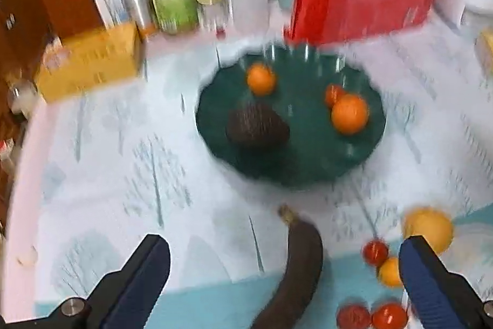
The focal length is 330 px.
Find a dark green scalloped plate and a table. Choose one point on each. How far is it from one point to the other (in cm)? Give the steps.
Dark green scalloped plate: at (299, 164), depth ≈ 38.1 cm
Table: at (131, 159), depth ≈ 39.0 cm
Offset across the image ≈ 20.9 cm
Depth offset = 39.0 - 38.1 = 0.9 cm
Straight-line distance = √(offset across the image² + depth offset²) = √(20.9² + 0.9²) = 20.9 cm
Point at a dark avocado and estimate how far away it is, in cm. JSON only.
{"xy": [257, 125], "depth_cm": 35.5}
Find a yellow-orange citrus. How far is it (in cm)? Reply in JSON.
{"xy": [428, 227], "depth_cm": 29.4}
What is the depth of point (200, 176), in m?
0.376
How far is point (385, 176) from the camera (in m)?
0.378
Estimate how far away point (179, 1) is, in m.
0.471
